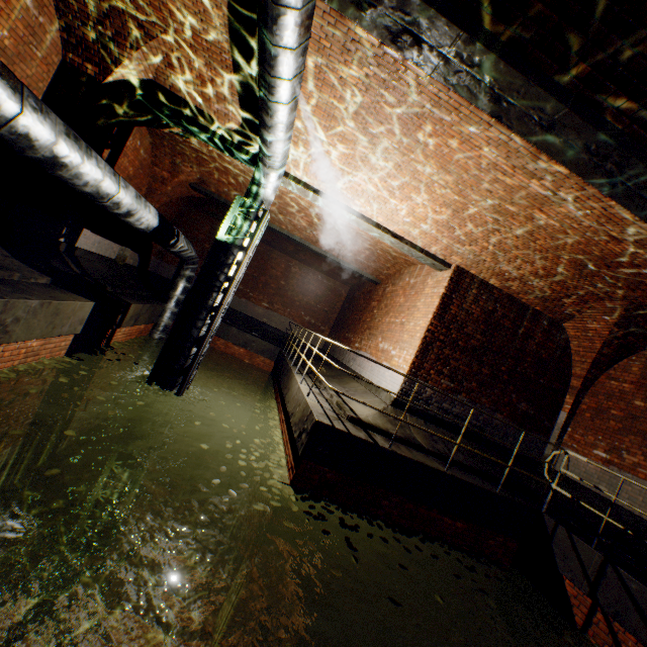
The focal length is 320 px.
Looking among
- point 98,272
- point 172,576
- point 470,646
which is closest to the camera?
point 470,646

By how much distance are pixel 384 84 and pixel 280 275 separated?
44.4ft

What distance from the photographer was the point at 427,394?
836 cm

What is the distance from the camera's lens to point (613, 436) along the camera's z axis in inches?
311

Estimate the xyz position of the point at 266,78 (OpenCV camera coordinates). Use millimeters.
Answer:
(-748, -3209, 4234)

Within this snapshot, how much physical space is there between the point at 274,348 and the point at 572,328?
11161 millimetres

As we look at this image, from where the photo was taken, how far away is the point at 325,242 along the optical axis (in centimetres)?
1218

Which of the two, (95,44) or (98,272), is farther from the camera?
(98,272)

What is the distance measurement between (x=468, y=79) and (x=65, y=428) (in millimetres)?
10566

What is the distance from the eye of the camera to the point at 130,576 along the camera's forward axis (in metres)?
6.88

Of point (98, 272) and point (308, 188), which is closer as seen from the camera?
point (308, 188)

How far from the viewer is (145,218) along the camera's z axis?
239 inches

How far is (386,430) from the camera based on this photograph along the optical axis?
22.0 feet

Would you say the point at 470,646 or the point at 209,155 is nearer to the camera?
the point at 470,646

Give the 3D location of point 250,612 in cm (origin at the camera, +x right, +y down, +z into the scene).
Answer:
(-124, 487, 546)

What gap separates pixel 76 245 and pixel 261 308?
908cm

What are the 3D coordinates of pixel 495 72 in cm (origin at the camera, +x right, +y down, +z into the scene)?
(165, -240, 309)

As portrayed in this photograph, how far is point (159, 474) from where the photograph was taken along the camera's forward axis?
10695 mm

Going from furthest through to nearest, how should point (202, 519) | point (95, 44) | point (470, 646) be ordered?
point (202, 519) > point (470, 646) > point (95, 44)

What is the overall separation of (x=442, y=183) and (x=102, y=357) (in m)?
8.89

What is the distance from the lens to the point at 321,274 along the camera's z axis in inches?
701

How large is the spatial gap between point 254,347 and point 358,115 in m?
11.4

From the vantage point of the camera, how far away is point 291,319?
17609mm
